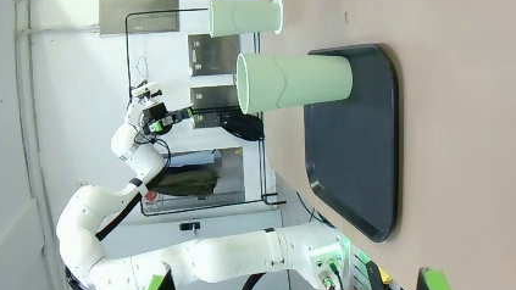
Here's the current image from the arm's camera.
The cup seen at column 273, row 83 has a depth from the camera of 58.9 cm.
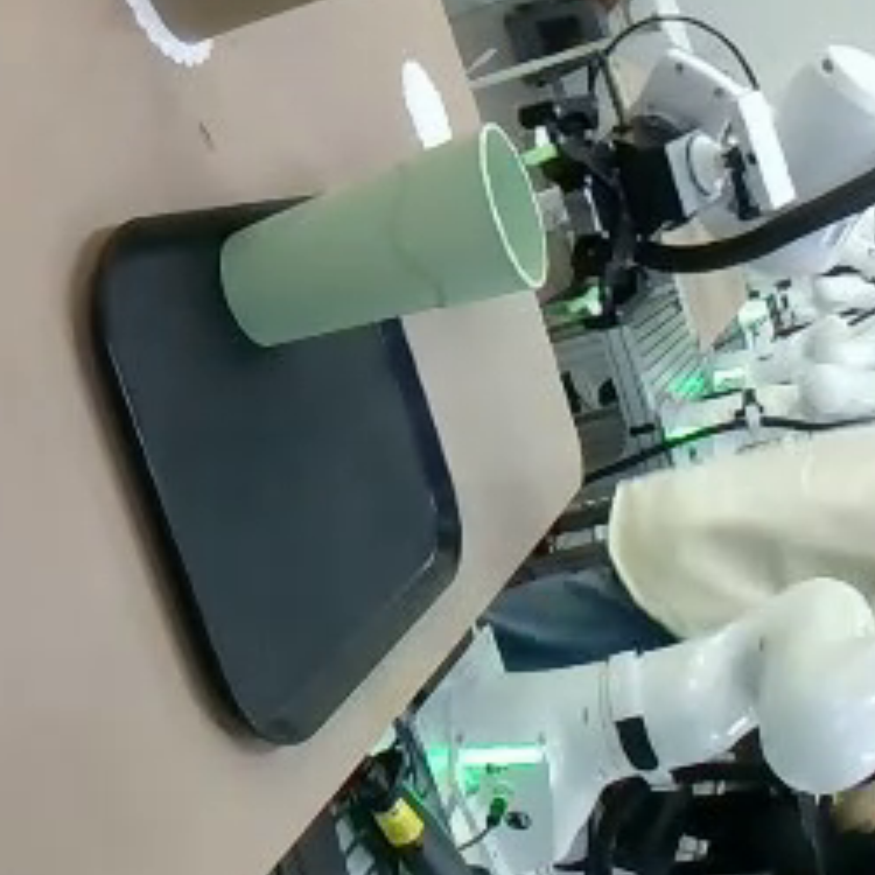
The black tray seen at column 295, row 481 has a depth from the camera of 68.7 cm.
